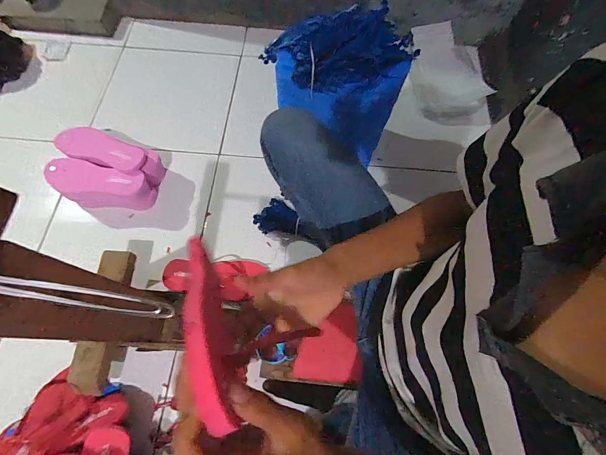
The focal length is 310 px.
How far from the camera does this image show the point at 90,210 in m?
0.777

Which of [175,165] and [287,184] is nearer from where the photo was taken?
[287,184]

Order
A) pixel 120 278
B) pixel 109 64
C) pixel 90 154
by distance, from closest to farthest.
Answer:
pixel 120 278
pixel 90 154
pixel 109 64

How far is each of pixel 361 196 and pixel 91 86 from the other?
3.322 feet

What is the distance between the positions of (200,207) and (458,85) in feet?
2.694

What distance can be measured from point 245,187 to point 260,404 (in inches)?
27.07

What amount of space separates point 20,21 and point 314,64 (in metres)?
1.059

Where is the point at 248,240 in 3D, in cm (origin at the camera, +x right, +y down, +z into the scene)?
(-13.5, 3.4, 78.6)

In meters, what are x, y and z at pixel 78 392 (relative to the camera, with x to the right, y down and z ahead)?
(-0.436, 0.322, 0.612)

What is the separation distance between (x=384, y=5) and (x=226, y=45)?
67.6cm

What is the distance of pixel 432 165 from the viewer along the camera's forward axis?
2.953 ft

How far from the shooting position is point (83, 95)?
41.14 inches

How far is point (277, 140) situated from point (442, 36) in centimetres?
67.0

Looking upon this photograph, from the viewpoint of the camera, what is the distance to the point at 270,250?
78.8 cm

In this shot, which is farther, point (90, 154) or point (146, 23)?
point (146, 23)

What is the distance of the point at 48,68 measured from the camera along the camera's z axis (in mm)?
991

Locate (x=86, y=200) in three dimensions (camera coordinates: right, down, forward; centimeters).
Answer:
(-52.9, -6.5, 76.6)

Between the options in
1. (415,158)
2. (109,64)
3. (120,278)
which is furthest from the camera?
(109,64)

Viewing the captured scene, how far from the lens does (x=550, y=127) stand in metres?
0.232

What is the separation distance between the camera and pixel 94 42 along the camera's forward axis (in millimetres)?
1035

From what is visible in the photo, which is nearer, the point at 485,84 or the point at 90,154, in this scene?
the point at 90,154

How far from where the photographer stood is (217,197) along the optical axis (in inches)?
32.41

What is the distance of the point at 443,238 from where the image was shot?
16.02 inches
